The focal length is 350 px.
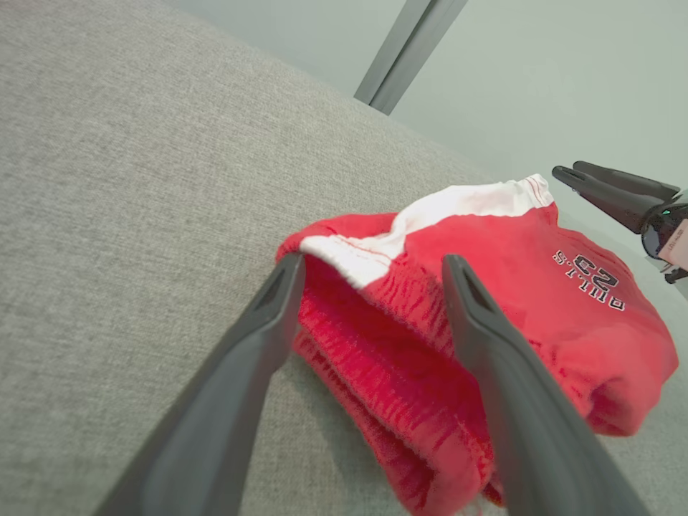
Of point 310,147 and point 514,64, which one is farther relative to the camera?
point 514,64

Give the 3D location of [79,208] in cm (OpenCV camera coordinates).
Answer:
(-9.0, -1.7, 12.1)

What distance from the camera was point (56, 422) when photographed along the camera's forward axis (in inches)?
3.50

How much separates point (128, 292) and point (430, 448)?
102 mm

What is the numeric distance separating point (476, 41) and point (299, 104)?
0.449 meters

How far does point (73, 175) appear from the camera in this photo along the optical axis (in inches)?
4.99

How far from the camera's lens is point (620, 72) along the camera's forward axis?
1.861 feet

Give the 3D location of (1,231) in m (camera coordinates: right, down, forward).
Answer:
(-0.103, -0.008, 0.106)

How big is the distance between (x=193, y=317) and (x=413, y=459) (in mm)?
82

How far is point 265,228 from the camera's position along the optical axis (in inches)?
6.06

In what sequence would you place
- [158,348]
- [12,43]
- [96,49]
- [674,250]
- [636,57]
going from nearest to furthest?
1. [158,348]
2. [12,43]
3. [96,49]
4. [674,250]
5. [636,57]

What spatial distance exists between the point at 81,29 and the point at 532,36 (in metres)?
0.610

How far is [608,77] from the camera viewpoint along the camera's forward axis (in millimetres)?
576

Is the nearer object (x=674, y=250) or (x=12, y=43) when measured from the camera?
(x=12, y=43)

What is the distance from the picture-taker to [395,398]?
10.3 cm

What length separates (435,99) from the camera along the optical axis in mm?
605

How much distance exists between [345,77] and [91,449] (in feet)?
1.962

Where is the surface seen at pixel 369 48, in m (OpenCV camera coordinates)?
(0.041, -0.331, 0.537)

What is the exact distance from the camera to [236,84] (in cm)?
21.4

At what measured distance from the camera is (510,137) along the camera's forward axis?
665 mm

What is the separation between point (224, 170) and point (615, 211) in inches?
11.48

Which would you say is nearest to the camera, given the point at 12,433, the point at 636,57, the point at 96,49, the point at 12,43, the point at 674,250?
the point at 12,433
